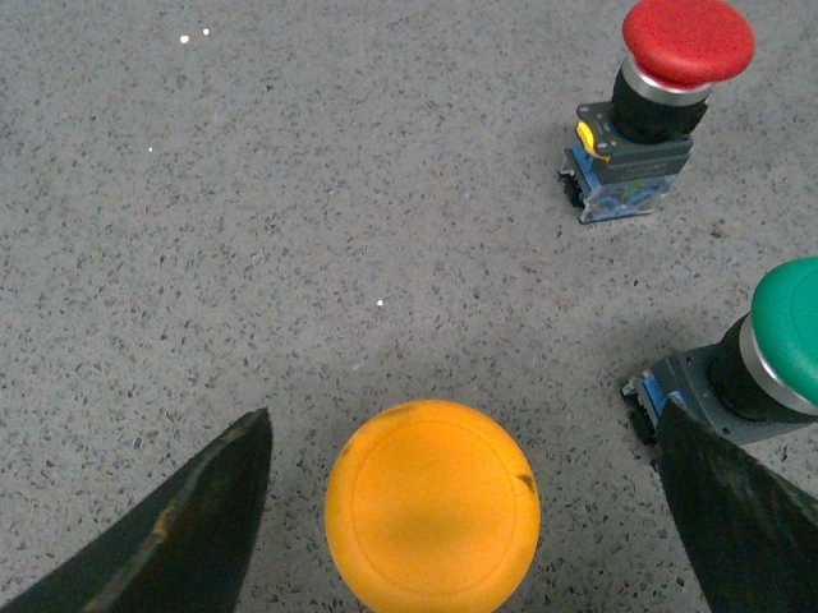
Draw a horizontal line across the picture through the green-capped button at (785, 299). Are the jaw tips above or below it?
below
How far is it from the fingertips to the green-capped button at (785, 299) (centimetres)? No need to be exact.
7
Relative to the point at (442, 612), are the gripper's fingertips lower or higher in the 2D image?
higher
